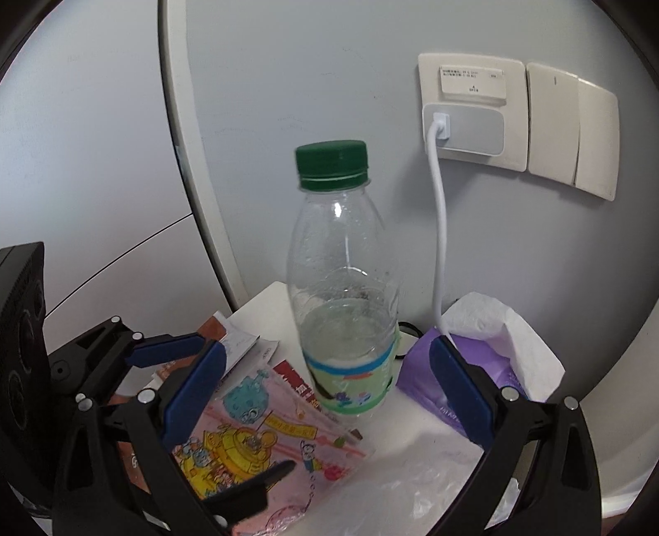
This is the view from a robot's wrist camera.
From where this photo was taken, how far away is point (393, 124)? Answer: About 17.4 centimetres
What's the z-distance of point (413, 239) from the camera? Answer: About 22.1 centimetres
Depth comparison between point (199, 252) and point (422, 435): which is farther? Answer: Point (199, 252)
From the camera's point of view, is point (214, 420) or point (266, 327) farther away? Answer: Point (266, 327)
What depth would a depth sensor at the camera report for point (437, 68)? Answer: About 12.6 centimetres
